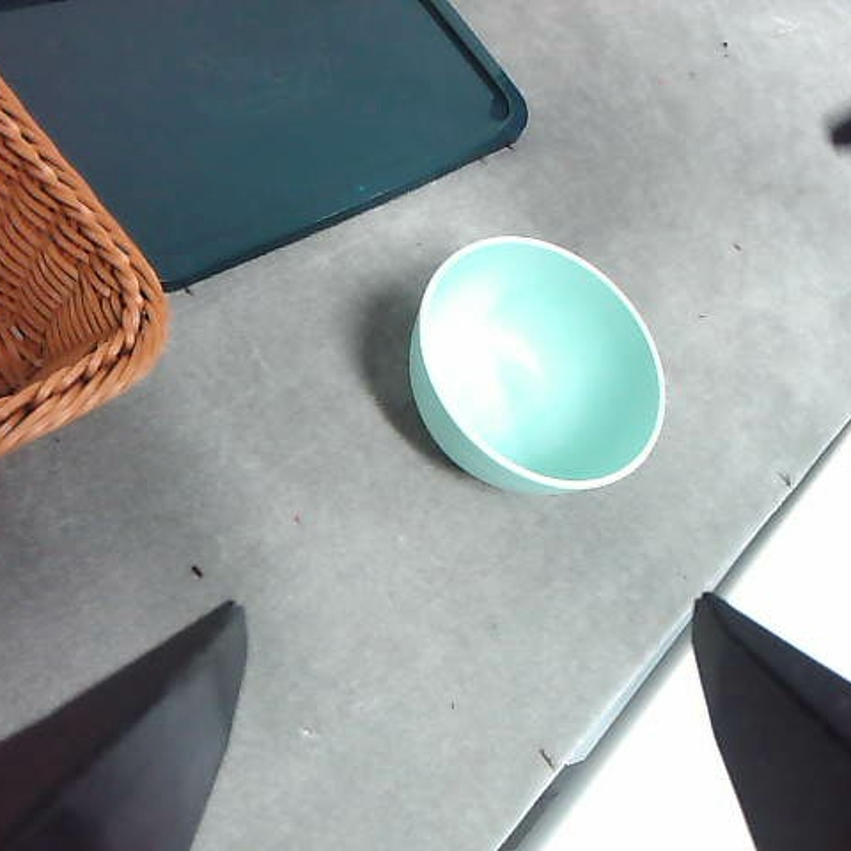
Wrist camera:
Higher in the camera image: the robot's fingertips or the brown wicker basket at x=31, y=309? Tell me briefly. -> In the camera image, the brown wicker basket at x=31, y=309 appears higher than the robot's fingertips.
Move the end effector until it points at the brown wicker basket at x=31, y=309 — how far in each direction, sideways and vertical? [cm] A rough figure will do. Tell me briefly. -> Correction is 16 cm left and 1 cm up.
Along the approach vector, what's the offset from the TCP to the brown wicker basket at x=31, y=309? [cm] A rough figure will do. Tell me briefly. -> Still 19 cm.
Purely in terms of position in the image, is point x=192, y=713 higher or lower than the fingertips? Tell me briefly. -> In the image, point x=192, y=713 appears lower than the fingertips.
